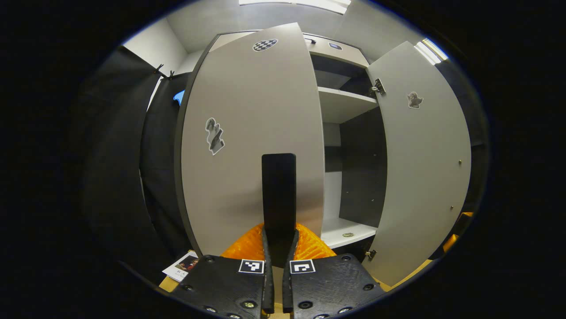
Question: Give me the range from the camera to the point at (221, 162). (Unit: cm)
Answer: about 20.0cm

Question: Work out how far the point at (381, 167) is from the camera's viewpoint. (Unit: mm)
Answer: about 312mm

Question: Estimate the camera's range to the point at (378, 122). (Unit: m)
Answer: about 0.307m

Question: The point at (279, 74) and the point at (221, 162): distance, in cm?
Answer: about 20.6cm

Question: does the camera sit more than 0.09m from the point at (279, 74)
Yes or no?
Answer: yes

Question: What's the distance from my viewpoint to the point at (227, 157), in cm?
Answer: about 20.2cm

